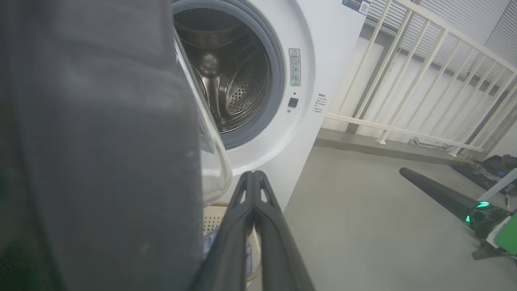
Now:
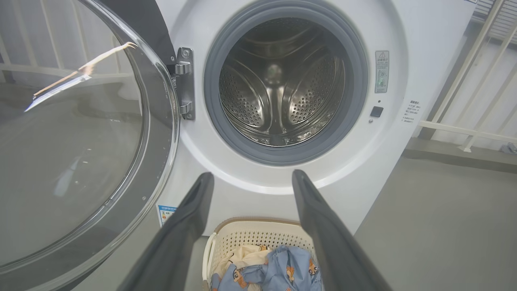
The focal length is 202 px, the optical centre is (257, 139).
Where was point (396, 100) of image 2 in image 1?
[308, 93]
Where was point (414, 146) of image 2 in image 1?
[342, 139]
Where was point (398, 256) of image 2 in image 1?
[320, 230]
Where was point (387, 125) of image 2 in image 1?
[302, 115]
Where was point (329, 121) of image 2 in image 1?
[254, 109]
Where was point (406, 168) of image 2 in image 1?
[333, 157]
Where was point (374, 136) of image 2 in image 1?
[292, 124]
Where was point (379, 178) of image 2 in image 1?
[299, 160]
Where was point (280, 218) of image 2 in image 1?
[213, 202]
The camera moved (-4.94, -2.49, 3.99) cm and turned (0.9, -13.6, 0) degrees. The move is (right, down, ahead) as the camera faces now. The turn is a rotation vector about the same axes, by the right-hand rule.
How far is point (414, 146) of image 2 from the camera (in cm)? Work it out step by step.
Match in image 1: (342, 139)
Lens distortion: small
Corrected for the turn = (342, 139) rotated by (-0.9, 13.6, 0) degrees = (406, 142)
Shift in x = 406 - 414 = -8 px, too small to triangulate
Estimated depth ≈ 126.9 cm
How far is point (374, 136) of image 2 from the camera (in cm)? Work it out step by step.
Match in image 1: (292, 124)
Lens distortion: small
Corrected for the turn = (292, 124) rotated by (-0.9, 13.6, 0) degrees = (344, 126)
Shift in x = 344 - 374 = -30 px
Pixels from centre = 344 - 257 = 87 px
Depth = (focal length * move right - pixels from centre * move ahead) / shift = (202 * (-4.94) - 87 * 3.99) / (-30) = (-997.88 - 347.13) / (-30) = -1345.01 / (-30) = 44.8 cm
